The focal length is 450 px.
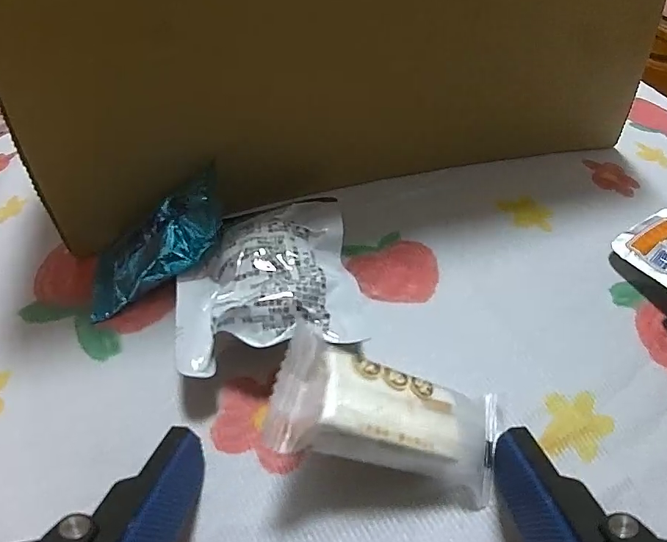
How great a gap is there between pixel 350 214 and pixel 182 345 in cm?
9.2

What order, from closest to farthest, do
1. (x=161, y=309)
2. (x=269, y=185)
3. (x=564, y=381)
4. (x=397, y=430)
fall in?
1. (x=397, y=430)
2. (x=564, y=381)
3. (x=161, y=309)
4. (x=269, y=185)

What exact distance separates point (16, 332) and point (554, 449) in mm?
199

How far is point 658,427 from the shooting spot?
114 millimetres

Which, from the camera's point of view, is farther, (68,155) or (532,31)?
(532,31)

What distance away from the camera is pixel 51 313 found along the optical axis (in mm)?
155

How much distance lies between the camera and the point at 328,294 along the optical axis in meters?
0.139

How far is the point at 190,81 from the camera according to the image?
13.9 cm

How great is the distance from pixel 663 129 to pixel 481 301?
26.2cm

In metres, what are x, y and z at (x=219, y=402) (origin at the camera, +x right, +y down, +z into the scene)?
(-0.035, 0.039, 0.129)

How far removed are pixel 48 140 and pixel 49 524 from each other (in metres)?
0.126

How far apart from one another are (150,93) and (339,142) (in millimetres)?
78

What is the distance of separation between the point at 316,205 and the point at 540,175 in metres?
0.119

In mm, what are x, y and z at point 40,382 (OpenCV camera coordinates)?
(-105, 37, 132)

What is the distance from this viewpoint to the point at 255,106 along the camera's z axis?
15.5cm

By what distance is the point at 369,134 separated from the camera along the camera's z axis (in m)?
0.180

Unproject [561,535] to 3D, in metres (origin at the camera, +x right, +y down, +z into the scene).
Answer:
(0.042, 0.048, 0.065)

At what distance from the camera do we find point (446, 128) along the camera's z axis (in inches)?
7.50

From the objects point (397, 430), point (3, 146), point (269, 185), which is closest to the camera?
point (397, 430)

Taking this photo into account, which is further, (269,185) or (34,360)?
(269,185)

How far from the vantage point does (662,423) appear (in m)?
0.115

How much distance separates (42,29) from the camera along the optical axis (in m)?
0.104

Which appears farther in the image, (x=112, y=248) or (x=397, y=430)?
(x=112, y=248)
